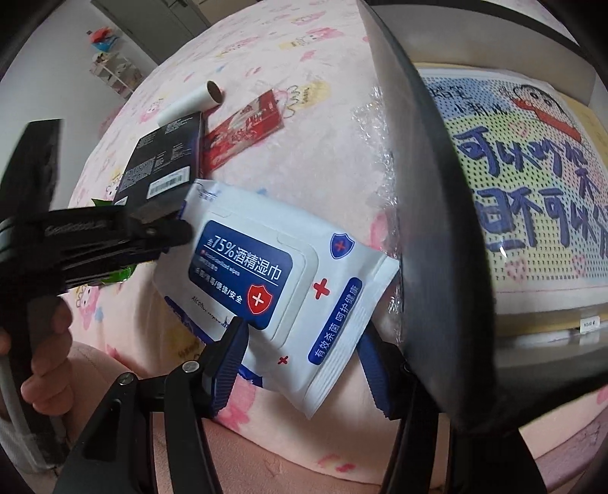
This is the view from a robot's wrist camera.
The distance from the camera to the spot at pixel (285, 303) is 11.6 centimeters.
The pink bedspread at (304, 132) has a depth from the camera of 16.4 centimeters.
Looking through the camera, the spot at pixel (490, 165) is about 7.9 centimeters away.
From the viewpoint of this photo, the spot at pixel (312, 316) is 10.9 centimeters away.
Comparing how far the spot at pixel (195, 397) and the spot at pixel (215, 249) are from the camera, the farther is the spot at pixel (215, 249).
